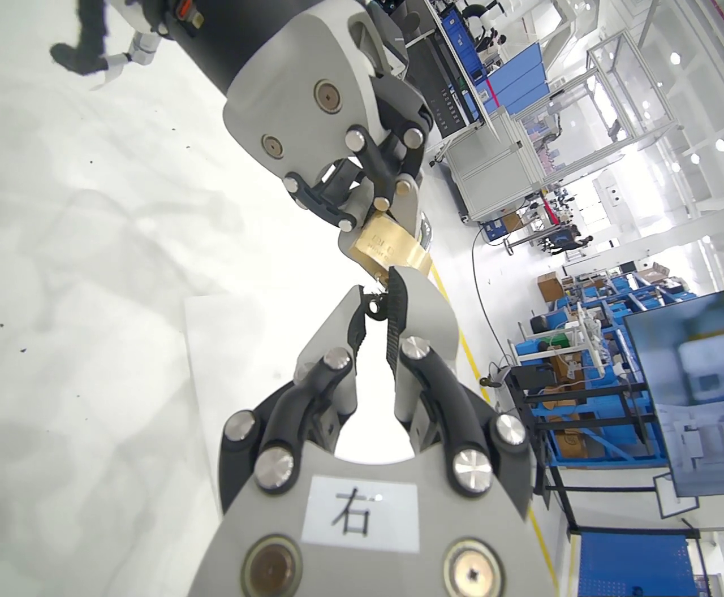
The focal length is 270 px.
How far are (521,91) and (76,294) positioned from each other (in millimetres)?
8275

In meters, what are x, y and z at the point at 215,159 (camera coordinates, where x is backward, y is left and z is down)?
(-0.302, 0.175, -0.146)

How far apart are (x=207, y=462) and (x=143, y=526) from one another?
0.057m

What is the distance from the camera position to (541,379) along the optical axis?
6.729 ft

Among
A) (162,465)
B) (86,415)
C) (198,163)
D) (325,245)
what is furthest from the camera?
(325,245)

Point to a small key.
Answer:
(374, 306)

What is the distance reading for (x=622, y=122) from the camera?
85.53 inches

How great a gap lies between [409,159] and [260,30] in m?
0.090

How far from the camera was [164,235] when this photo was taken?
9.55 inches

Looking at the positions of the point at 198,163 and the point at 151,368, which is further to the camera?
the point at 198,163

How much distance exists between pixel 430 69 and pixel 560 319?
3707 mm

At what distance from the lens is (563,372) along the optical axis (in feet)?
8.379

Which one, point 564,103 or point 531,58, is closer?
point 564,103

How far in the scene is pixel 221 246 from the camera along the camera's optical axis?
278mm

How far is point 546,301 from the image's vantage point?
206.11 inches

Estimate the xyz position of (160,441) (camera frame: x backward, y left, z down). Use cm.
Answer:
(-19.5, 16.1, 12.2)

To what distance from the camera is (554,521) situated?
2309mm

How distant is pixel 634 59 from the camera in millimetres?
2132
